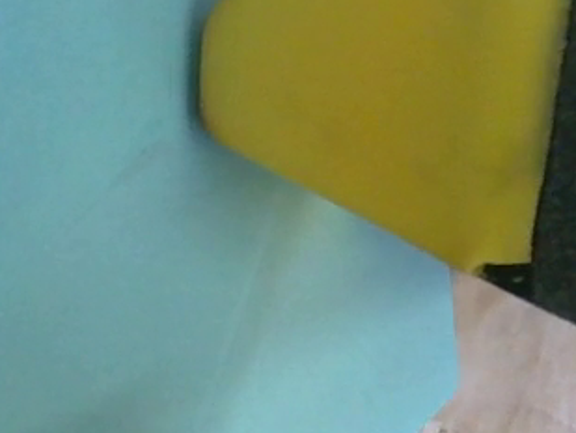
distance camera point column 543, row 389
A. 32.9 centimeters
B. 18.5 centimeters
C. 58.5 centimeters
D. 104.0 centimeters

B

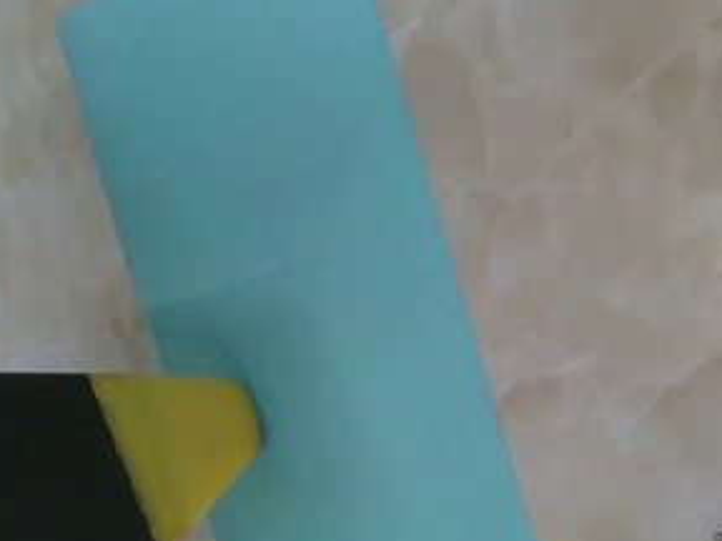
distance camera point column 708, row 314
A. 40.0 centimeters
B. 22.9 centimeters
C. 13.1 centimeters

C

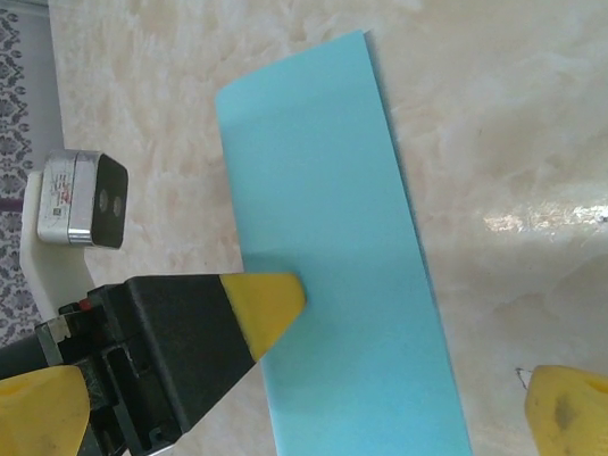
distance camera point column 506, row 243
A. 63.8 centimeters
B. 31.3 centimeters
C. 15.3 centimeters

C

